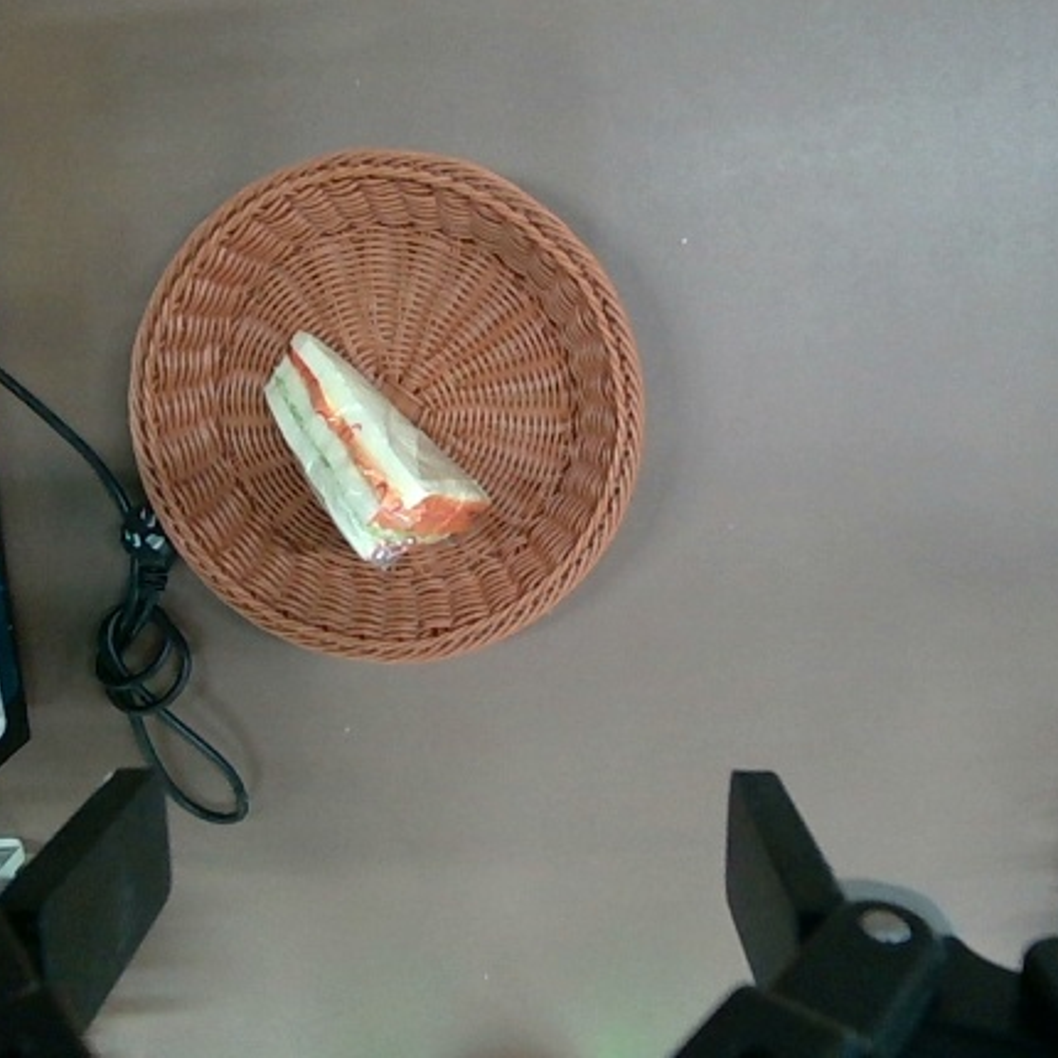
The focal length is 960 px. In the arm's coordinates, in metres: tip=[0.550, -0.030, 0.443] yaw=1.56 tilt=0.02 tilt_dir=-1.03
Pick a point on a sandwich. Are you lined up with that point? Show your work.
Sandwich: pixel (372, 451)
Spot straight below the gripper: (515, 442)
Error right in the image ≈ -0.071 m
Error up in the image ≈ 0.008 m
Image right, in the arm's axes = (cos(yaw), sin(yaw)) = (cos(1.56), sin(1.56)) = (0.011, 1.000)
Image up, in the arm's axes = (-sin(yaw), cos(yaw)) = (-1.000, 0.011)
Move = error right × image right + error up × image up = -0.071 × (0.011, 1.000) + 0.008 × (-1.000, 0.011) = (-0.009, -0.071) m
New position = tip + move = (0.550, -0.030) + (-0.009, -0.071) = (0.541, -0.101) m
Distance to move = √((-0.009)² + (-0.071)²) = 0.072 m
Lined up (within 0.02 m)? 0.072 ≥ 0.02, so no
